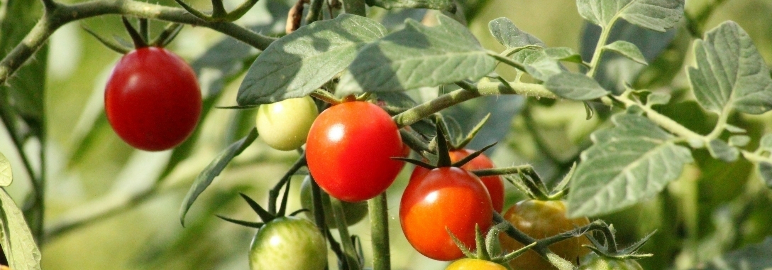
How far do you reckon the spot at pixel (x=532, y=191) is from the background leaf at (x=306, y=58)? Around 7.6 cm, point to point.
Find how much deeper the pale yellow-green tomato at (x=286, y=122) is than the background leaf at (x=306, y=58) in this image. 4.4 cm more distance.
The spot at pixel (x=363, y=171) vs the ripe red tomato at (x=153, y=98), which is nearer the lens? The spot at pixel (x=363, y=171).
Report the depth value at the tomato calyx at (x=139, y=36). Looks like 37.0 cm.
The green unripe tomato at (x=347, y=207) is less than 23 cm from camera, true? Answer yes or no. no
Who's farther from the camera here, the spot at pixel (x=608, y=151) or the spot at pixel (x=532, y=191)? That would be the spot at pixel (x=532, y=191).
